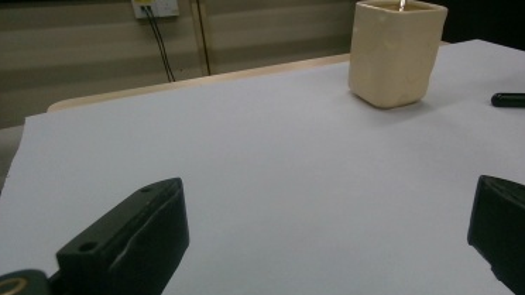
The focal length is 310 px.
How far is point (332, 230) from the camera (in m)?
0.22
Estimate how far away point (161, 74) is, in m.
1.38
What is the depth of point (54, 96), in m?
1.22
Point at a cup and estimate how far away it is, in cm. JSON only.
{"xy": [395, 35], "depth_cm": 31.5}
